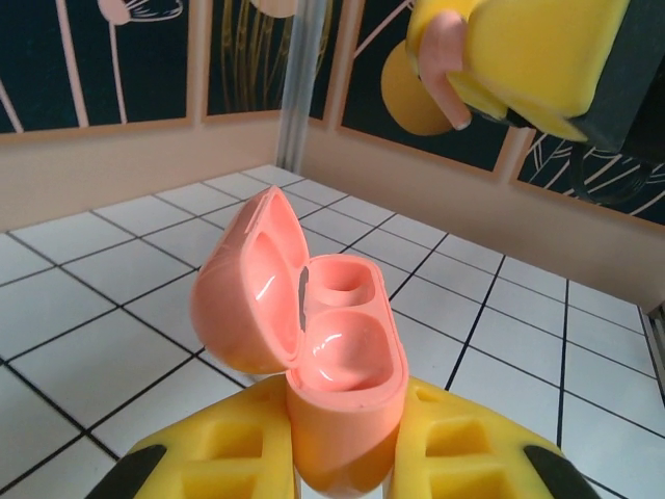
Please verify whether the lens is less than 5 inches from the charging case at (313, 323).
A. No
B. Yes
B. Yes
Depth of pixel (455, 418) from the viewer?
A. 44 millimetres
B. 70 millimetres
B. 70 millimetres
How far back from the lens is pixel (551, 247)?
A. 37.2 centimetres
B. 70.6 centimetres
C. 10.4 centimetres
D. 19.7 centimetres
B. 70.6 centimetres
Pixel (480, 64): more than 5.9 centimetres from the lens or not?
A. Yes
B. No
A. Yes
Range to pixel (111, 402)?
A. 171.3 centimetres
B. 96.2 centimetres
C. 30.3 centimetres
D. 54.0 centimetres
C. 30.3 centimetres
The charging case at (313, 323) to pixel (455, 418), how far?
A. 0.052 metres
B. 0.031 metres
B. 0.031 metres
